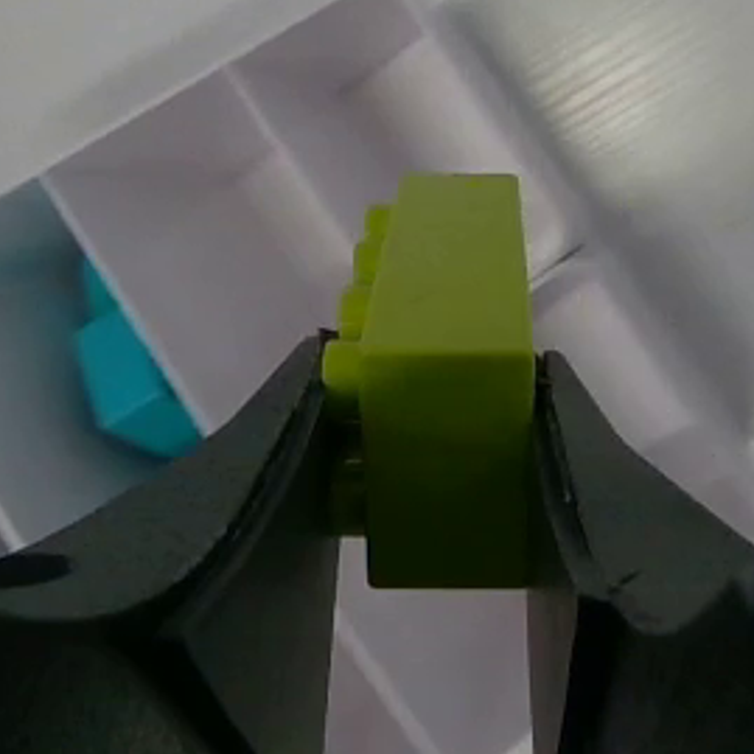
The yellow-green lego has a width of 2.4 cm.
The distance between the lens and the yellow-green lego is 12.0 cm.
